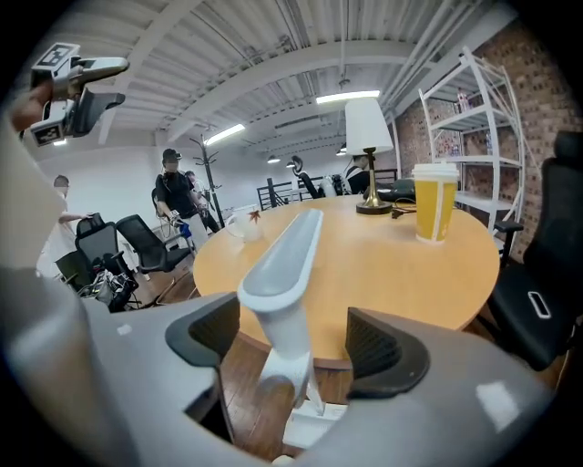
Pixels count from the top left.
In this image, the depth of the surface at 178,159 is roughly 45.8 inches.
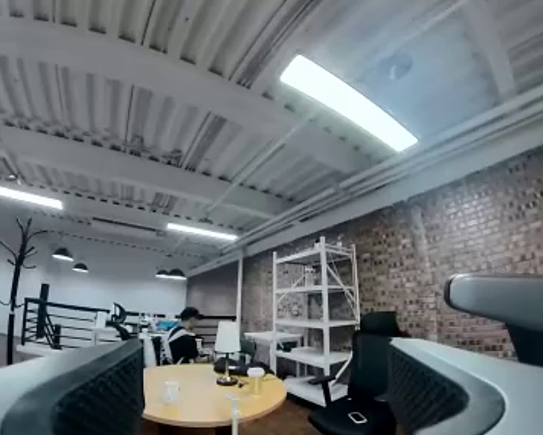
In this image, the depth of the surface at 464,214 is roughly 69.4 inches.
